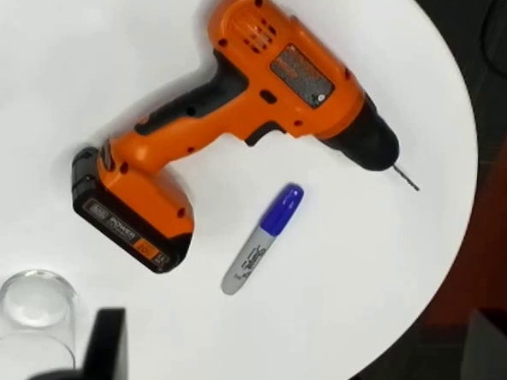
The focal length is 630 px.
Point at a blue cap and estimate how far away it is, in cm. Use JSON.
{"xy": [279, 212], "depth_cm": 56.9}
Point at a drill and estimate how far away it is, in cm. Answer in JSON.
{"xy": [283, 88], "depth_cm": 46.4}
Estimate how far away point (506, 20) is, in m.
1.308
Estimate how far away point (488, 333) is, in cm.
14.8
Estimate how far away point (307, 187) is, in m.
0.575
